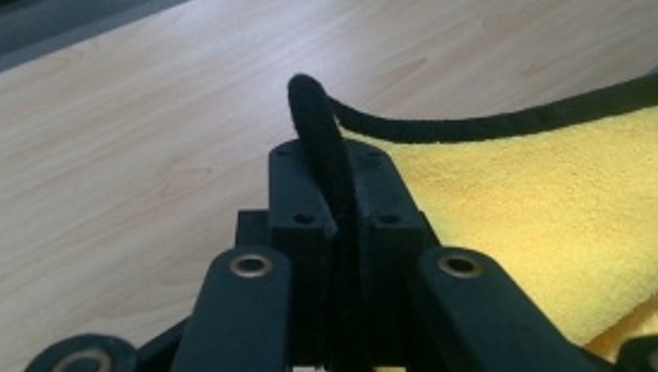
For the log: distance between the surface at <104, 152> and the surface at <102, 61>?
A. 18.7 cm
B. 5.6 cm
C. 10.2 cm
C

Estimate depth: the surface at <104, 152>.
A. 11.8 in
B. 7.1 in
A

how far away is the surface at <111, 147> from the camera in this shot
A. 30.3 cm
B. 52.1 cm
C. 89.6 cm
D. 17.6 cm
A

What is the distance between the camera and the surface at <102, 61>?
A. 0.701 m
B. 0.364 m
B

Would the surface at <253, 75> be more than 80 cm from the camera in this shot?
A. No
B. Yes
A

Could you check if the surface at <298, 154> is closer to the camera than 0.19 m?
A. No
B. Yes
B

